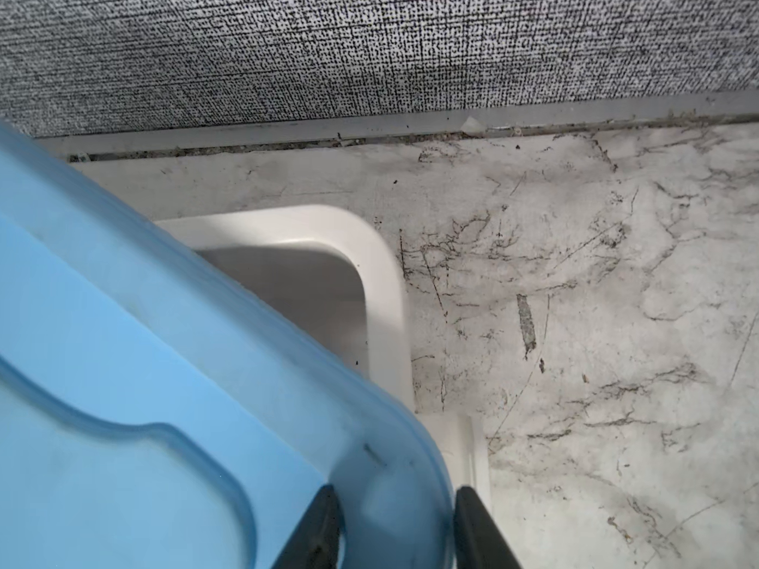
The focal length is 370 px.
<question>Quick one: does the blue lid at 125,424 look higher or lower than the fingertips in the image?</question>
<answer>In the image, the blue lid at 125,424 appears higher than the fingertips.</answer>
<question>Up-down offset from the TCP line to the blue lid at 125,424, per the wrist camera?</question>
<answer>Approximately 0.2 inches up.</answer>
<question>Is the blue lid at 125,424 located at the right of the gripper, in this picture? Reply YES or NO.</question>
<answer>NO.</answer>
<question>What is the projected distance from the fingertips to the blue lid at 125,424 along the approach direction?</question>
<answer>Approx. 0.9 inches.</answer>
